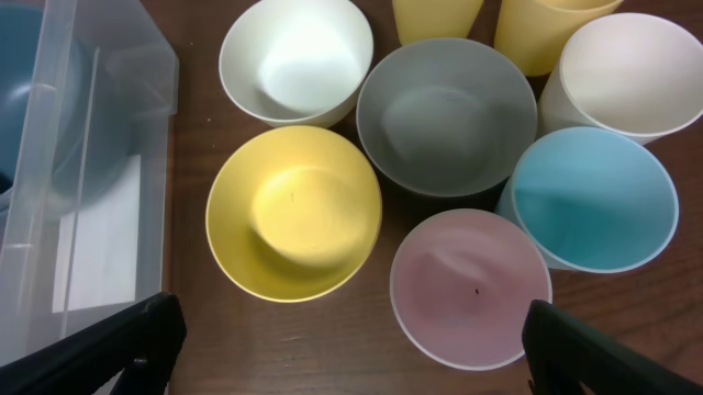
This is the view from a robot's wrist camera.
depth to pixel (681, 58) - 20.0 cm
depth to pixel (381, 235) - 26.8 cm
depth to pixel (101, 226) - 29.4 cm
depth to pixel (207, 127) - 31.3 cm
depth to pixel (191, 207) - 29.4 cm
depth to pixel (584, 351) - 7.1 cm
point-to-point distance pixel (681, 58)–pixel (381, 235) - 20.7 cm
